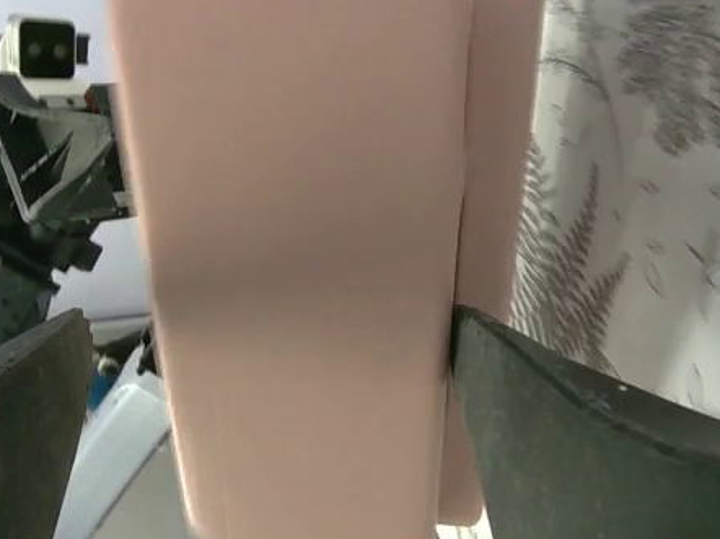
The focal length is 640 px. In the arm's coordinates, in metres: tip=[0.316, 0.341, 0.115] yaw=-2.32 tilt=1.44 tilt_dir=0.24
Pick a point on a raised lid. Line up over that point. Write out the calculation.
Raised lid: pixel (302, 217)
Spot straight below the gripper: (267, 322)
Error right in the image: about 0.014 m
Error up in the image: about 0.028 m
Image right, in the arm's axes = (cos(yaw), sin(yaw)) = (cos(-2.32), sin(-2.32)) = (-0.681, -0.732)
Image up, in the arm's axes = (-sin(yaw), cos(yaw)) = (0.732, -0.681)
Move = error right * image right + error up * image up = 0.014 * (-0.681, -0.732) + 0.028 * (0.732, -0.681) = (0.011, -0.029) m
Target = tip + move = (0.316, 0.341) + (0.011, -0.029) = (0.327, 0.312) m
Length of the move = sqrt(0.011^2 + (-0.029)^2) = 0.031 m
Lined up to begin with (within 0.02 m)? 0.031 >= 0.02, so no
